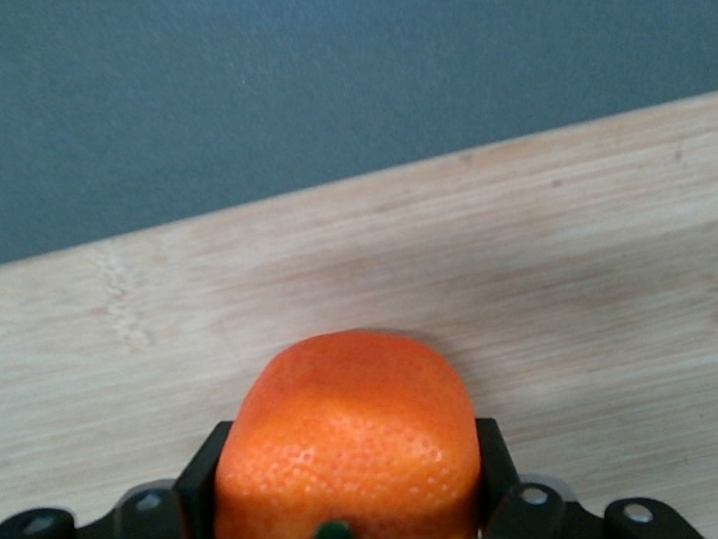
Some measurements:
Q1. How far is the point at (3, 410) beyond the orange at (348, 461) as seen from the camera?
A1. Around 0.066 m deeper.

Q2. How far is the point at (108, 416) beyond the point at (272, 506) as seen from the camera?
A2. Around 0.064 m deeper.

Q3. Estimate the camera's range to the point at (154, 242).
A3. I'd say 0.167 m.

Q4. Can you tell how far the point at (253, 345) is from the camera?
A4. I'd say 0.170 m.

Q5. I need to know: is the point at (215, 21) over 0.4 m from the camera? Answer yes or no.
A5. No

Q6. Please tell me the depth of the point at (550, 257) as seen from the camera.
A6. It's about 0.158 m away.

Q7. how far apart the point at (253, 345) and the orange at (348, 461)
A7. Looks like 0.066 m.

